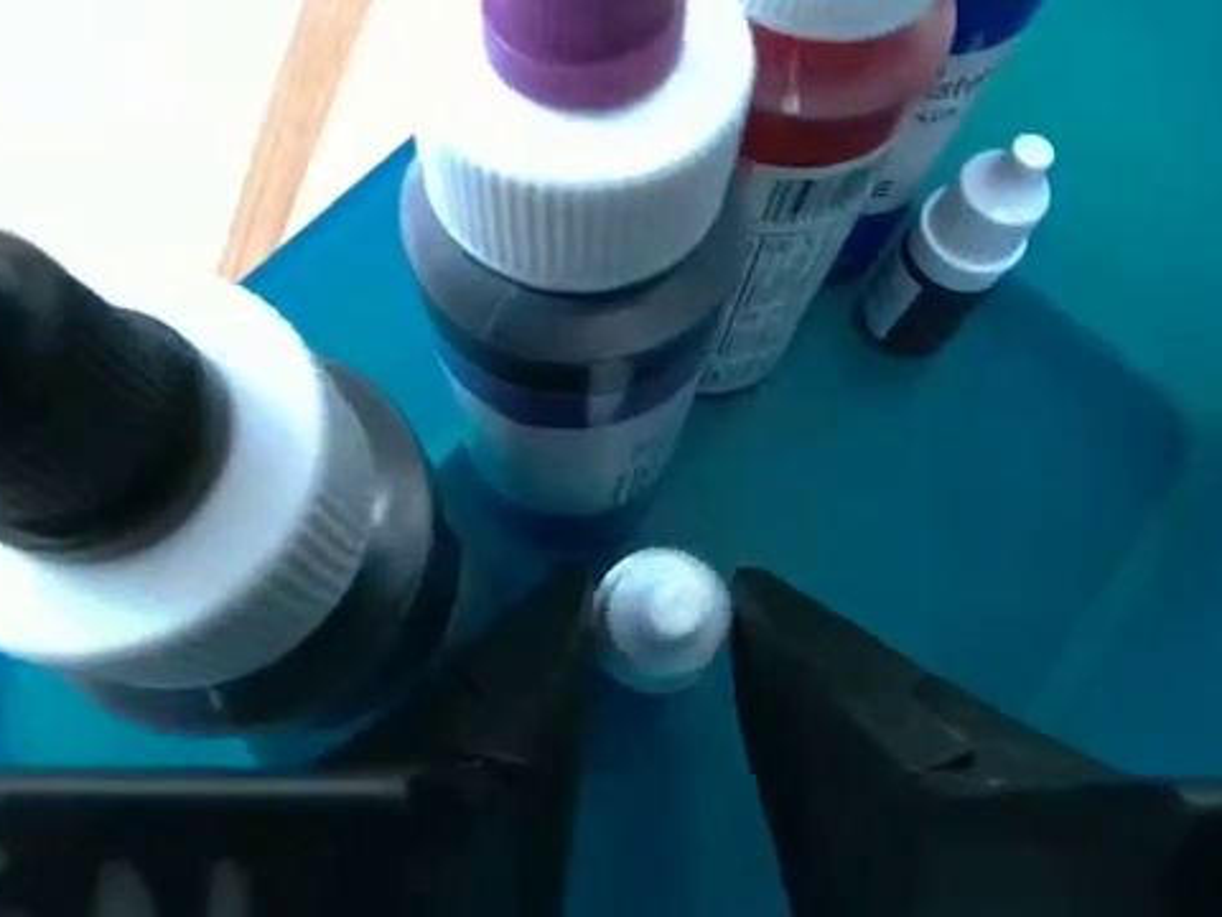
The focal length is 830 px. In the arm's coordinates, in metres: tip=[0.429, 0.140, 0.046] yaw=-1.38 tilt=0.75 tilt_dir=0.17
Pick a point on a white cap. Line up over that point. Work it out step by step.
White cap: pixel (663, 594)
Where the gripper would land: (675, 610)
Error right in the image ≈ -0.002 m
Error up in the image ≈ -0.001 m
Image right, in the arm's axes = (cos(yaw), sin(yaw)) = (cos(-1.38), sin(-1.38)) = (0.190, -0.982)
Image up, in the arm's axes = (-sin(yaw), cos(yaw)) = (0.982, 0.190)
Move = error right * image right + error up * image up = -0.002 * (0.190, -0.982) + (-0.001) * (0.982, 0.190) = (-0.001, 0.002) m
Goal = tip + move = (0.429, 0.140) + (-0.001, 0.002) = (0.428, 0.142) m
Length of the move = sqrt((-0.001)^2 + 0.002^2) = 0.002 m
Lined up before the move (within 0.02 m)? 0.002 < 0.02, so yes
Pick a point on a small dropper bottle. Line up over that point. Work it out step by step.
Small dropper bottle: pixel (963, 245)
Where the gripper would land: (675, 610)
Error right in the image ≈ 0.045 m
Error up in the image ≈ 0.053 m
Image right, in the arm's axes = (cos(yaw), sin(yaw)) = (cos(-1.38), sin(-1.38)) = (0.190, -0.982)
Image up, in the arm's axes = (-sin(yaw), cos(yaw)) = (0.982, 0.190)
Move = error right * image right + error up * image up = 0.045 * (0.190, -0.982) + 0.053 * (0.982, 0.190) = (0.061, -0.034) m
Goal = tip + move = (0.429, 0.140) + (0.061, -0.034) = (0.490, 0.106) m
Length of the move = sqrt(0.061^2 + (-0.034)^2) = 0.070 m
Lined up before the move (within 0.02 m)? 0.070 >= 0.02, so no
